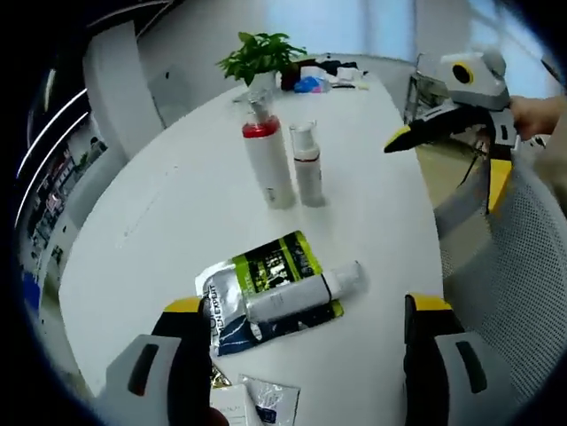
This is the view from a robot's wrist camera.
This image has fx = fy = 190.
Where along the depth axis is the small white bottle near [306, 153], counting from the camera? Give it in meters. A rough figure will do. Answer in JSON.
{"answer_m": 0.20}
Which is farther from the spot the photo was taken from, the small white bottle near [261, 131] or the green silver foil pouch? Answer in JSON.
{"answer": "green silver foil pouch"}
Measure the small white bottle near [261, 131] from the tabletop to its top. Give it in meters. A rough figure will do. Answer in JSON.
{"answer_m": 0.16}
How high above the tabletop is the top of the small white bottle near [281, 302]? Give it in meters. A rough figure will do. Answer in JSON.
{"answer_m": 0.04}
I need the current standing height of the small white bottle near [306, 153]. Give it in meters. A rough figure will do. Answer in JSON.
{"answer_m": 0.12}
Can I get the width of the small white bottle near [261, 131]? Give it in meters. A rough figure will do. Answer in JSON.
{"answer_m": 0.04}
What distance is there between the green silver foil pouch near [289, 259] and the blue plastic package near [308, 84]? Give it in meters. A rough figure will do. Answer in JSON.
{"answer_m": 0.79}
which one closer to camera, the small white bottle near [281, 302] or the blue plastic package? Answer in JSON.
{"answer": "small white bottle"}
